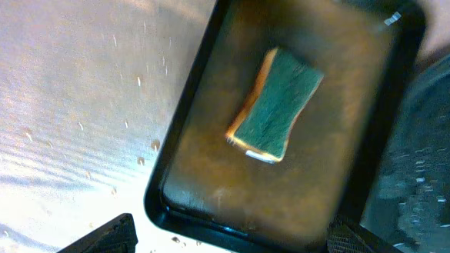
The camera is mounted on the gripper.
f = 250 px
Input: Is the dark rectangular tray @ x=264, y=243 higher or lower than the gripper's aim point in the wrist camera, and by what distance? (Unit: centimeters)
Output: down by 13.3
